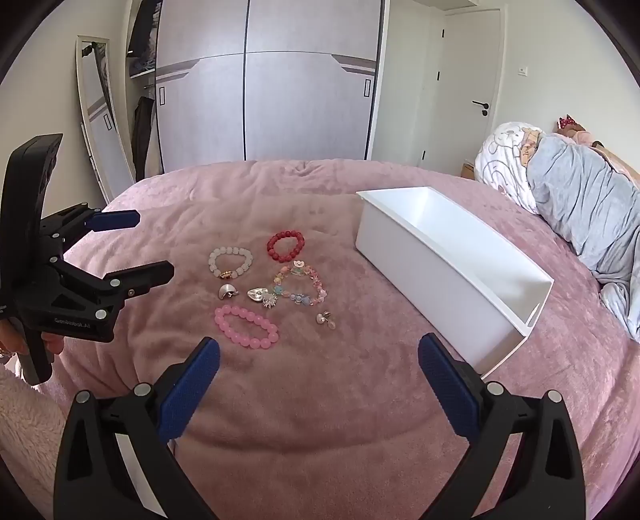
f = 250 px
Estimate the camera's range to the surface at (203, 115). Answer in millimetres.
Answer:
1326 millimetres
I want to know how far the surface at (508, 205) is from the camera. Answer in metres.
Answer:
0.702 metres
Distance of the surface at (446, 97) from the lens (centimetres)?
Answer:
176.1 centimetres
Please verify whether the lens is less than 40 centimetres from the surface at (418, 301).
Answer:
yep
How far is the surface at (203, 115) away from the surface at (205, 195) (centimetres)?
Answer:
133.5 centimetres
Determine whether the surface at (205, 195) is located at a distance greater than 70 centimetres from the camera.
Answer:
nope
